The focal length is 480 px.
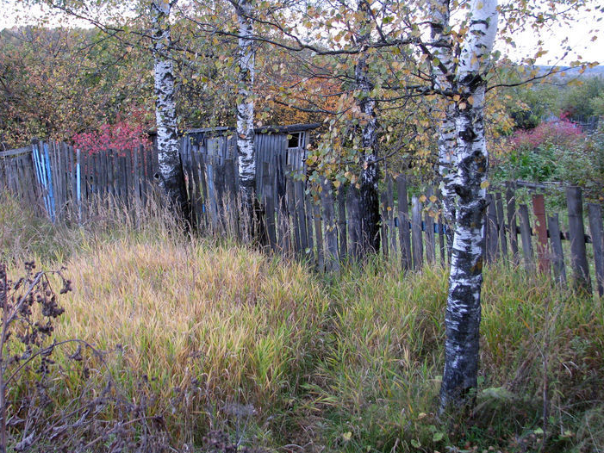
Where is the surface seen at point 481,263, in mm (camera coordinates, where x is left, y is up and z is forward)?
(-1070, -222, 2928)

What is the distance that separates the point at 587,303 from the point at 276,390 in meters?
2.29

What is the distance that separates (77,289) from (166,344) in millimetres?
1316

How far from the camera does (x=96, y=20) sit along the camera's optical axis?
6.99m

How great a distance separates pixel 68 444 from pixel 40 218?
5858 mm

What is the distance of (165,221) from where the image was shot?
6.04m

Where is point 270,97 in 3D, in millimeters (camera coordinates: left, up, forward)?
(222, 893, 3276)

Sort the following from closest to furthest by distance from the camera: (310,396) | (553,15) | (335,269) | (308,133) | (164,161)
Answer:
(310,396) → (553,15) → (335,269) → (164,161) → (308,133)

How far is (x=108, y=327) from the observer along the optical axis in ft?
11.1

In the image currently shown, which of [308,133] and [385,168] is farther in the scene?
[308,133]

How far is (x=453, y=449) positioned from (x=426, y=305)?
1389 millimetres

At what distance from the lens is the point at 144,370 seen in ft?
10.1

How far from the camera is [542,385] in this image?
9.83ft

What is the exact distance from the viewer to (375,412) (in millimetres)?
2964

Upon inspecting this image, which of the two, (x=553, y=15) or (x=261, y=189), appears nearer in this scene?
(x=553, y=15)

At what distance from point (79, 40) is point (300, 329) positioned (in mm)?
5898

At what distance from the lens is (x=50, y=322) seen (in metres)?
2.46

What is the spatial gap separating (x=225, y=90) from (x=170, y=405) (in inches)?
128

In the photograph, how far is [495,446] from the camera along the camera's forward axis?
271 cm

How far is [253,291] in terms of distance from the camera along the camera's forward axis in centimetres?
425

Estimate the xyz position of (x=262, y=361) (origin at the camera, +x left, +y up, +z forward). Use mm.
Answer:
(271, -911, 3282)

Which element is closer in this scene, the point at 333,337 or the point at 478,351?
the point at 478,351

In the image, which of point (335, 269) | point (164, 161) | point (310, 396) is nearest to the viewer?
point (310, 396)
